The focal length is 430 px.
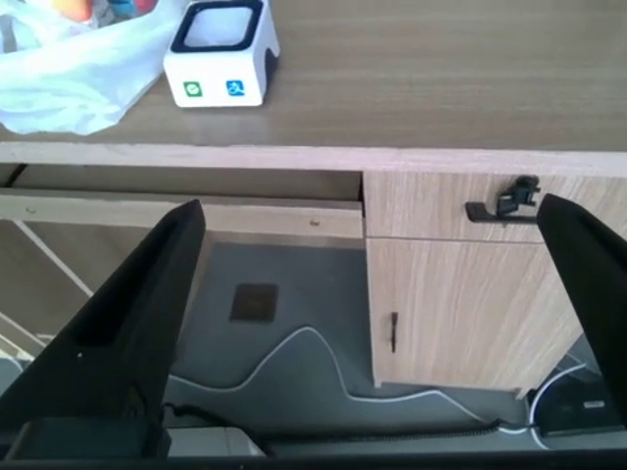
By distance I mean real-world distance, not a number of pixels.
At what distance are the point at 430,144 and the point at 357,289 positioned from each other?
73.4 centimetres

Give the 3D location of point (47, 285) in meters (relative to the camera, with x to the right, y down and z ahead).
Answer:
(-0.622, 0.118, 1.028)

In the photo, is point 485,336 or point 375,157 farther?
point 485,336

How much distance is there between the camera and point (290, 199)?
0.519 meters

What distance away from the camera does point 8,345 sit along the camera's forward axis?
3.284ft

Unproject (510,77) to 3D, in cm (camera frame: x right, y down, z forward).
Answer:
(21.1, -16.9, 44.1)

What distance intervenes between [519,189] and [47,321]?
42.19 inches

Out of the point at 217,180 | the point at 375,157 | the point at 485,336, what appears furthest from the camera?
the point at 485,336

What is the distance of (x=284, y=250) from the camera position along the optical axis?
1180mm

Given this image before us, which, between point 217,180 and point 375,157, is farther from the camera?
point 217,180

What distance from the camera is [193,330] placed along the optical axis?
107.6 centimetres

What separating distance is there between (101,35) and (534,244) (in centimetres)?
52.6

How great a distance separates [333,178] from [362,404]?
2.017 ft

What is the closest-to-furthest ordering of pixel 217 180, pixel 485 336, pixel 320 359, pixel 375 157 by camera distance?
pixel 375 157 < pixel 217 180 < pixel 485 336 < pixel 320 359

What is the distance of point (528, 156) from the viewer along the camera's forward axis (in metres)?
0.375

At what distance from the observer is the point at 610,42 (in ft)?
1.527

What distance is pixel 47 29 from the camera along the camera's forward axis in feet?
1.425

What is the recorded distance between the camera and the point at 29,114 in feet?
1.461

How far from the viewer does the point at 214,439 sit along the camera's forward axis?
88.7 cm

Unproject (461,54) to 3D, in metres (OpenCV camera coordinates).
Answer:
(0.172, -0.210, 0.480)

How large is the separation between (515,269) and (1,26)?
0.625 m

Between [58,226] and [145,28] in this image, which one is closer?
[145,28]

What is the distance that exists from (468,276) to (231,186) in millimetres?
329
